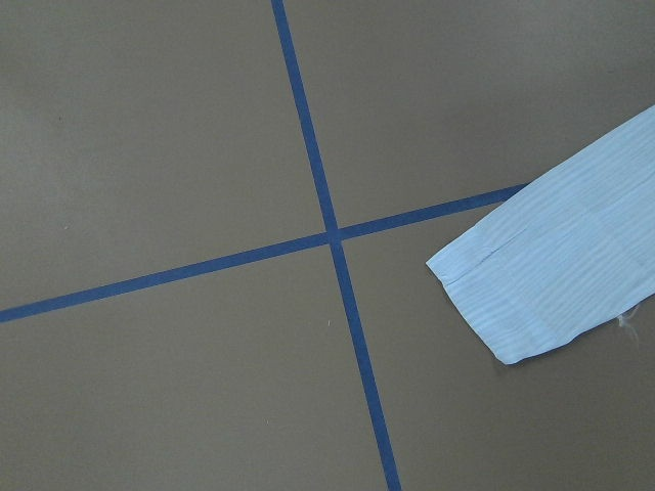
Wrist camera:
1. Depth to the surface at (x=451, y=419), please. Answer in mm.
364
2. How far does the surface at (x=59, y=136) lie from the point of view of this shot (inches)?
16.3
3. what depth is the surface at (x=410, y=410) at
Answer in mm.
367
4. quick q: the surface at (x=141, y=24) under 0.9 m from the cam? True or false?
true
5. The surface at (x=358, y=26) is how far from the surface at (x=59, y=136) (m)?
0.277
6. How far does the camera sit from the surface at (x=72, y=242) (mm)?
399
